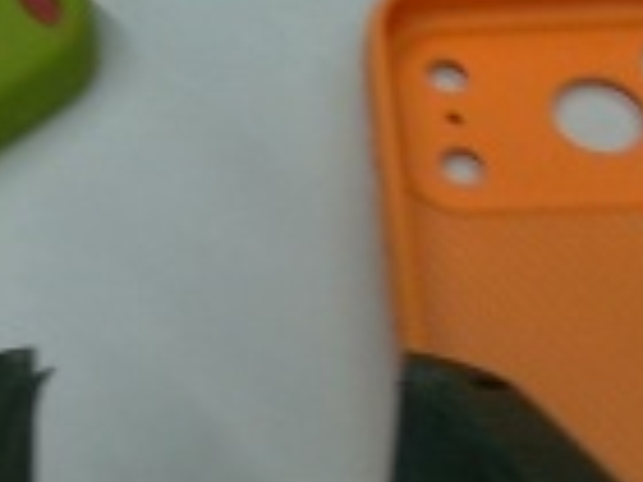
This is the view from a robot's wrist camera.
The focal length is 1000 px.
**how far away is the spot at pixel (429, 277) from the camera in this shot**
0.174 metres

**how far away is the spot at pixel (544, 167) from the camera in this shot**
0.187 metres

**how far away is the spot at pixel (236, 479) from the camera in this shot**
0.153 metres

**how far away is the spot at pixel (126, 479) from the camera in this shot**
0.151 metres

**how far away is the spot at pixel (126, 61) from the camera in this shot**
0.196 metres

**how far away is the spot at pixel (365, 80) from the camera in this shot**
0.196 metres

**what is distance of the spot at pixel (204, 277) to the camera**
0.172 metres

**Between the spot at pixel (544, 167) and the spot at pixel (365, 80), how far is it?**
0.036 metres

